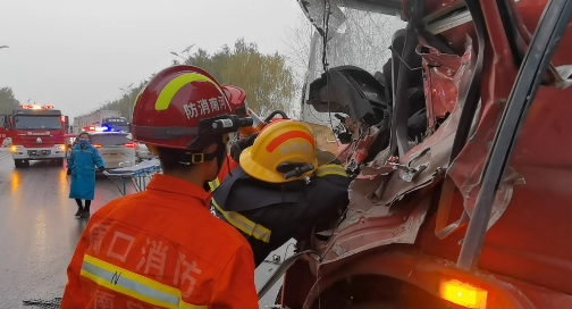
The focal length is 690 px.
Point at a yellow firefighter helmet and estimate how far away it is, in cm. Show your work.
Location: (280, 152)
Opposite edges: (242, 167), (314, 140)
Apparent size = √((314 - 242)² + (167 - 140)²) = 77 px
True size ≈ 26.8 cm
Depth = focal length × true size / apparent size = 690 × 26.8 / 77 = 240.2 cm
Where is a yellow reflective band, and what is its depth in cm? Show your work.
Location: (177, 86)
Opposite edges: (156, 102), (205, 76)
Apparent size = √((205 - 156)² + (102 - 76)²) = 55 px
True size ≈ 15.0 cm
Depth = focal length × true size / apparent size = 690 × 15.0 / 55 = 188.2 cm
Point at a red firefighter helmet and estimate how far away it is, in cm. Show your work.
Location: (177, 107)
Opposite edges: (133, 135), (217, 82)
Apparent size = √((217 - 133)² + (135 - 82)²) = 99 px
True size ≈ 26.6 cm
Depth = focal length × true size / apparent size = 690 × 26.6 / 99 = 185.4 cm
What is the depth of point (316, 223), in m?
2.343
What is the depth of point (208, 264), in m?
1.653
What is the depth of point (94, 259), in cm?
176.4
